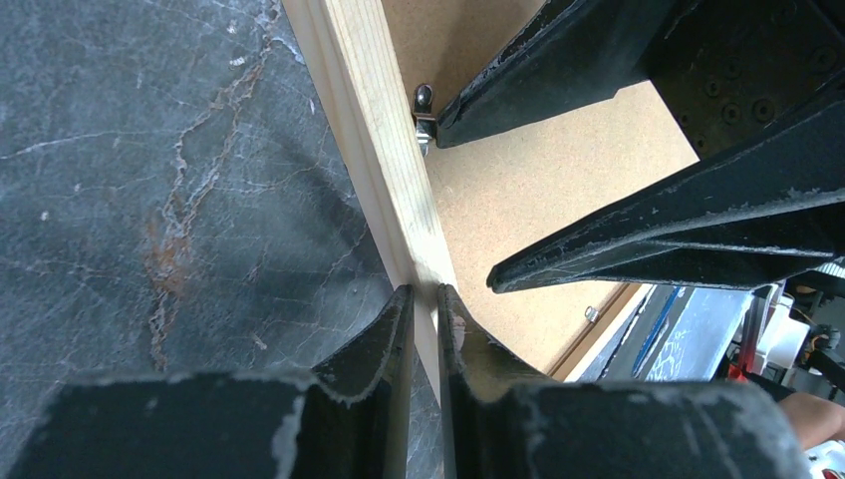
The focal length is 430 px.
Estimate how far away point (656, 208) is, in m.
0.09
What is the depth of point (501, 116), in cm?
13.3
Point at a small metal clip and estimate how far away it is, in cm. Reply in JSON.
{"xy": [423, 94], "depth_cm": 13.2}
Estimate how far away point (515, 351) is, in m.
0.22
